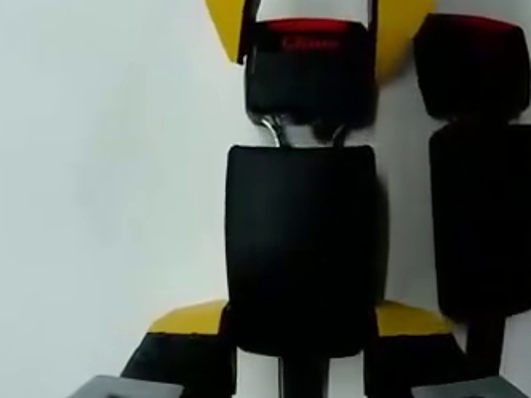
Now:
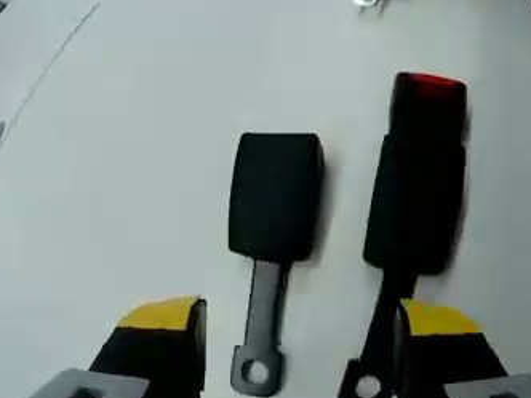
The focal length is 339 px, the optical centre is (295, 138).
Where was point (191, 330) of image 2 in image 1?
on the gripper
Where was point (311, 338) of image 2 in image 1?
out of view
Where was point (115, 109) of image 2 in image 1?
[4, 152]
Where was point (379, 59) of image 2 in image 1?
out of view
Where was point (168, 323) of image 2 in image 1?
on the gripper
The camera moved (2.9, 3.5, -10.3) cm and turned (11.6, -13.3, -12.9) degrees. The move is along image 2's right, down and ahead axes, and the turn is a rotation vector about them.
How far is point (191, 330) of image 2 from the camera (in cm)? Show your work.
In image 1: it moves with the camera, so can't triangulate
Depth by eye ≈ 8.2 cm
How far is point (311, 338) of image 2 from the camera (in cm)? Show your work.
In image 1: out of view, so can't triangulate
Depth by eye ≈ 17.2 cm
